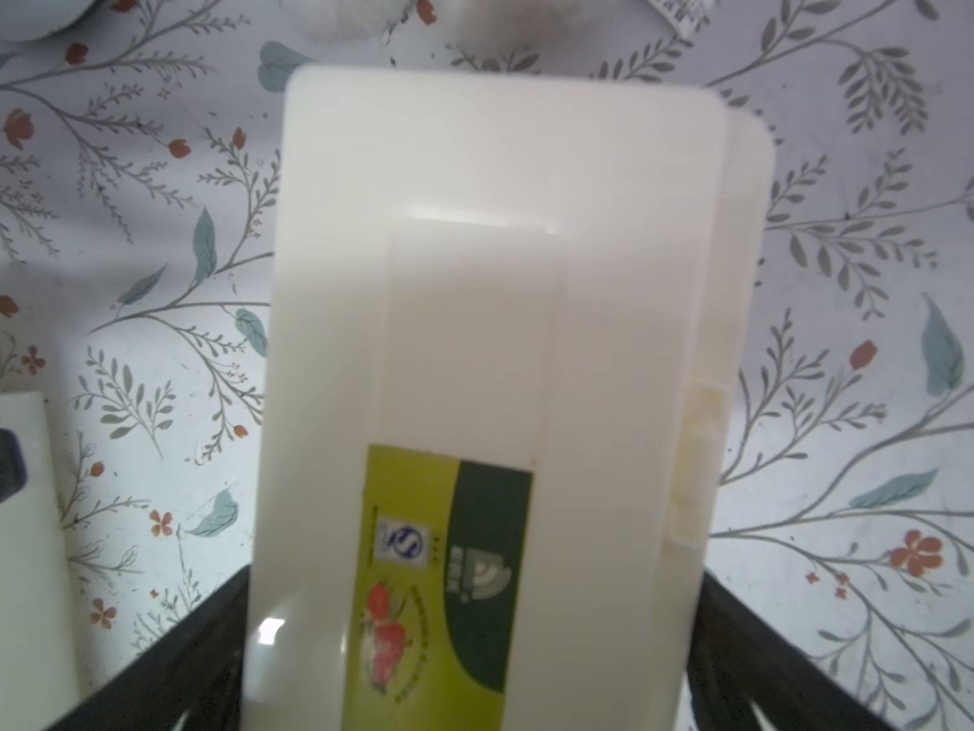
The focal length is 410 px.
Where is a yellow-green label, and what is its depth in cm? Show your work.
Pixel: (445, 511)
Endpoints: (354, 587), (515, 605)
Span in the image = √((515 − 354)² + (605 − 587)²) = 162 px
Physical span ≈ 3.3 cm
Depth = focal length × physical span ÷ span in the image = 410 × 3.3 ÷ 162 = 8.4 cm
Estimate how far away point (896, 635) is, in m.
0.146
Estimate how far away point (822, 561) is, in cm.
14.8
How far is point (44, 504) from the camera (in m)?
0.180
